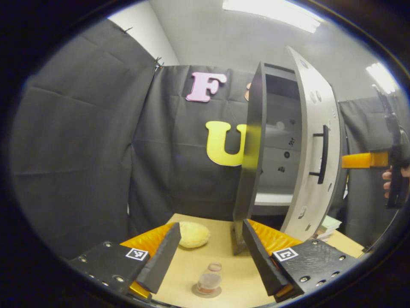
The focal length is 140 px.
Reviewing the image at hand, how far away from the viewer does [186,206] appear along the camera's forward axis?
0.862 meters

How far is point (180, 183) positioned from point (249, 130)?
0.563m

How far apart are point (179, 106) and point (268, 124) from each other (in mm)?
646

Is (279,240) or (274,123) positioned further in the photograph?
(274,123)

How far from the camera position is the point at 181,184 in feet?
2.815

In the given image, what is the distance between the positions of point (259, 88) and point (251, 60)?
2.367 meters

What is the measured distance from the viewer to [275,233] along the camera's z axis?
0.094 metres

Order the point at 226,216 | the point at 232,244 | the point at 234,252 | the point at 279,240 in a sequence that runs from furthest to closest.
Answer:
the point at 226,216 > the point at 232,244 > the point at 234,252 > the point at 279,240

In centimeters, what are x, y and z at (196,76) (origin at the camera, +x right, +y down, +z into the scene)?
(-8.5, -76.0, 100.4)

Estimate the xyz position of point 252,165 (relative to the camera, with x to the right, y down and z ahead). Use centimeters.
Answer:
(18.4, 5.0, 50.9)

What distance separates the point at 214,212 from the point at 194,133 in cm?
62.1

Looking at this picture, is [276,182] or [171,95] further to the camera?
[171,95]

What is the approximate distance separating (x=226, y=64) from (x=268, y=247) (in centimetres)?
294.1

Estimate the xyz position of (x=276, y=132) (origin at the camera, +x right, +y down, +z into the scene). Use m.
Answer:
(0.416, -0.144, 0.706)

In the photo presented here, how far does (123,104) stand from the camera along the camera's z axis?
2.479ft

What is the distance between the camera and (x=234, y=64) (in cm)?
207.0

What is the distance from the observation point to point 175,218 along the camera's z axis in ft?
2.664

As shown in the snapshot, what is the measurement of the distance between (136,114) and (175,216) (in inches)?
34.20

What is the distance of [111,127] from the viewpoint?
2.262 ft

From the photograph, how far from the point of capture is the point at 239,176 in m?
0.828

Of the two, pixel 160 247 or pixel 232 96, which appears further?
pixel 232 96

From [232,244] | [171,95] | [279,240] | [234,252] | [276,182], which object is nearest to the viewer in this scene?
[279,240]

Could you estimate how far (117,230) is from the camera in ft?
2.100
